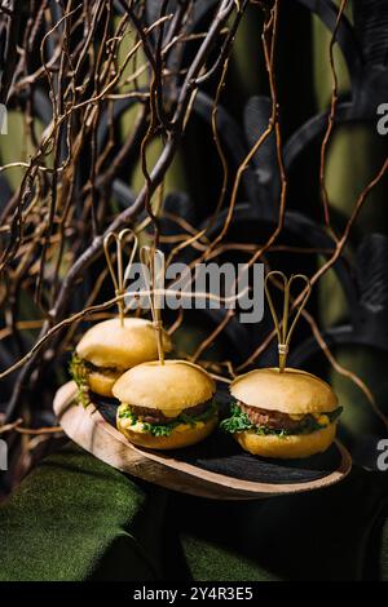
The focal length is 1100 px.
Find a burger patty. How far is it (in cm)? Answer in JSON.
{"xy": [162, 417], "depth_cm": 65.4}
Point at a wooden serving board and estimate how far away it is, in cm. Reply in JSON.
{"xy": [197, 460], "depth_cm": 65.9}
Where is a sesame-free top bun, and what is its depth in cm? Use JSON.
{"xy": [285, 391], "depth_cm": 64.1}
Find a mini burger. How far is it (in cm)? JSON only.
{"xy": [282, 413], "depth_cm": 64.1}
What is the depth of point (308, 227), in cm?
78.8
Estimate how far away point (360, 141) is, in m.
0.763
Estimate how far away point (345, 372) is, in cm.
79.7
